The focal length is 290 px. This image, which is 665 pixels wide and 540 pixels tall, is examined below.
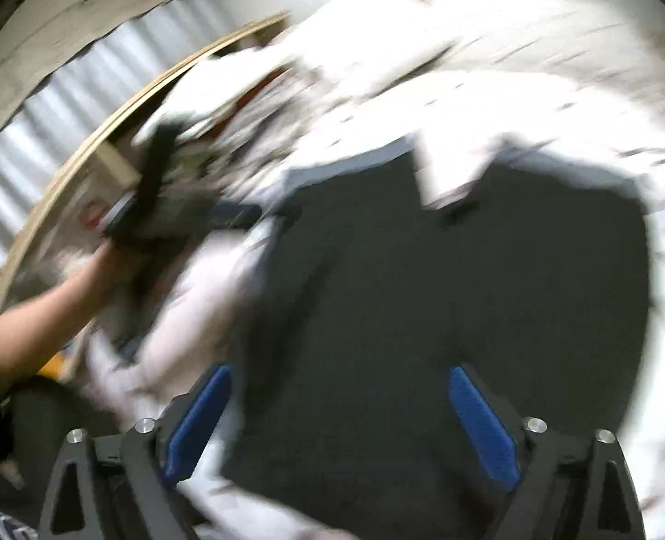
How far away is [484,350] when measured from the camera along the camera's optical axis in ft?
0.636

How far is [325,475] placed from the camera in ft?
0.608

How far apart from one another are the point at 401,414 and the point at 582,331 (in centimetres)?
16.6

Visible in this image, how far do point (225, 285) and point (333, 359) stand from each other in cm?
20.5

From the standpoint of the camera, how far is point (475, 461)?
0.147 metres

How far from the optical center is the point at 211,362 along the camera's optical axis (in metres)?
0.301

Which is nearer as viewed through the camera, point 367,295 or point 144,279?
point 144,279

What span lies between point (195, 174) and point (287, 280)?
401 millimetres

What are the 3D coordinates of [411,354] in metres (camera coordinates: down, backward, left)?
(0.069, -0.220, -0.065)

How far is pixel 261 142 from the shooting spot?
55.0 cm

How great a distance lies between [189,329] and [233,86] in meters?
0.440

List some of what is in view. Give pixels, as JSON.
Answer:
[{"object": "bare forearm", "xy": [39, 325]}]

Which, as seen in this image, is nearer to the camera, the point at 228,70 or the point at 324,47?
the point at 228,70

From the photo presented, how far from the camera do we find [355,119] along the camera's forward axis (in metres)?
0.547

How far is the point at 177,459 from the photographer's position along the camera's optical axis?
59 millimetres

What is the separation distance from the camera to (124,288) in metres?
0.202

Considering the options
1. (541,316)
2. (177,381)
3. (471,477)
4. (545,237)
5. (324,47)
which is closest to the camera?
(471,477)

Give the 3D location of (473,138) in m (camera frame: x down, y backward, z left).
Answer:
(-0.203, -0.357, -0.209)
